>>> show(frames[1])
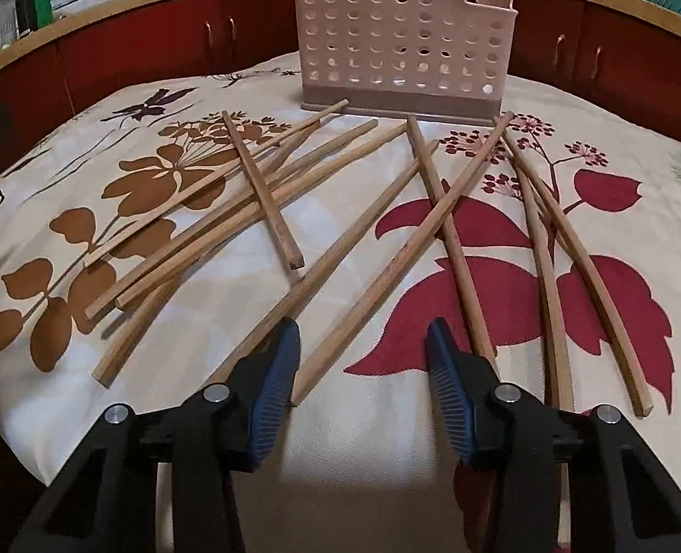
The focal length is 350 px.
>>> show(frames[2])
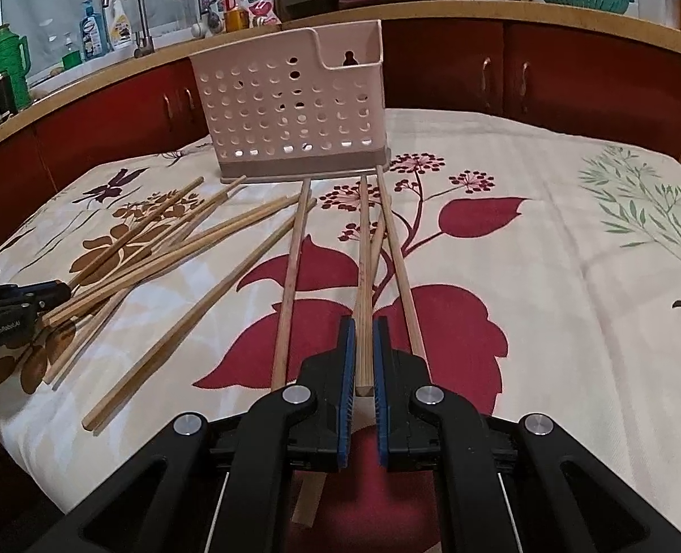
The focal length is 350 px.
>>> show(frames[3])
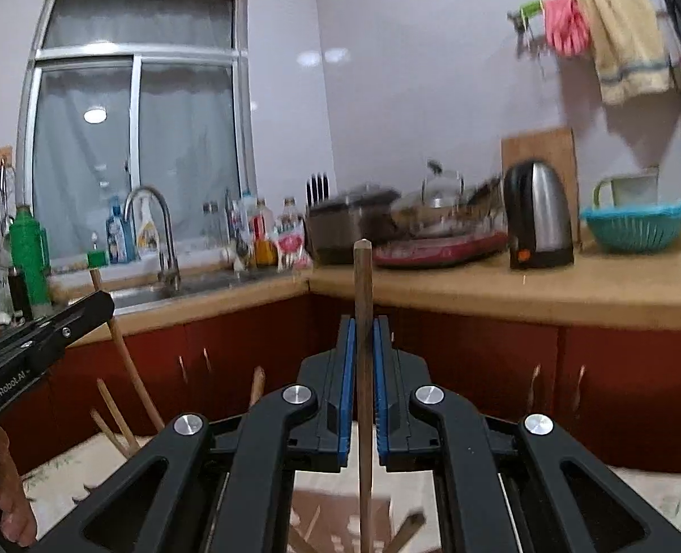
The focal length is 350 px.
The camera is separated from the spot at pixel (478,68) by 0.980 metres.
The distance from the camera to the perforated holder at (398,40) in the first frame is 0.223 metres.
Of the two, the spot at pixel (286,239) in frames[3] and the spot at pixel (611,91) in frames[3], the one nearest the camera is the spot at pixel (611,91) in frames[3].
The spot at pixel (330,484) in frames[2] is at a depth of 0.122 metres.
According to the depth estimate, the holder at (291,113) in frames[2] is 0.291 metres from the camera.
